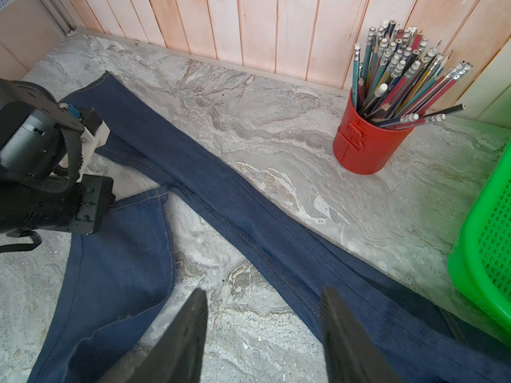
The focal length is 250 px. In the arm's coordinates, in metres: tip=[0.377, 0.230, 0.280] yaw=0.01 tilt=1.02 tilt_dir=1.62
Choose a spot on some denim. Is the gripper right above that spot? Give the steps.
Denim: at (433, 348)
Spot straight below the gripper: (277, 317)
Gap right in the image ≈ 0.165 m
Gap up in the image ≈ -0.026 m
Image right, in the arm's axes = (cos(yaw), sin(yaw)) = (cos(0.01), sin(0.01)) = (1.000, 0.010)
Image up, in the arm's axes = (-sin(yaw), cos(yaw)) = (-0.010, 1.000)
Move = gap right * image right + gap up * image up = 0.165 * (1.000, 0.010) + (-0.026) * (-0.010, 1.000) = (0.165, -0.024) m
Goal = tip + move = (0.377, 0.230) + (0.165, -0.024) = (0.542, 0.206) m
Length of the move = sqrt(0.165^2 + (-0.024)^2) = 0.167 m
Lined up (within 0.02 m)? 0.167 >= 0.02, so no
